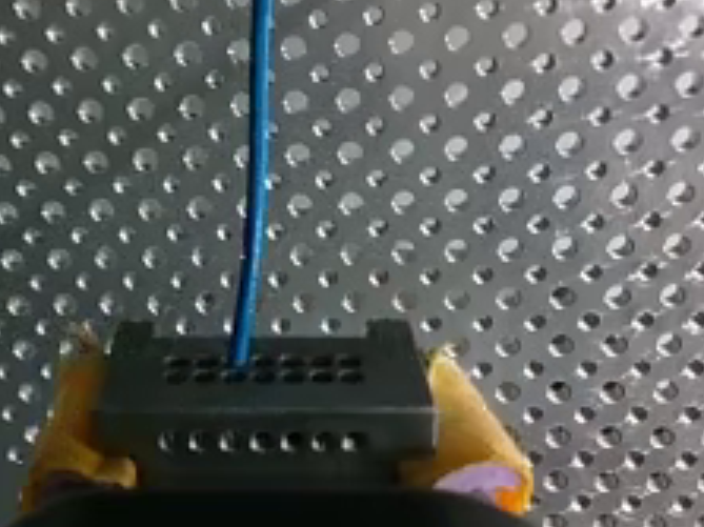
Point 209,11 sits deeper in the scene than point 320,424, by 22.9 cm.
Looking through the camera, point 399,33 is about 35.2 cm away.
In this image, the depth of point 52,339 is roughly 38.9 cm.
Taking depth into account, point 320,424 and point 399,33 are 25.6 cm apart.
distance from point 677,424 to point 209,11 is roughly 24.5 cm
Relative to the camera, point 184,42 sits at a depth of 35.2 cm.
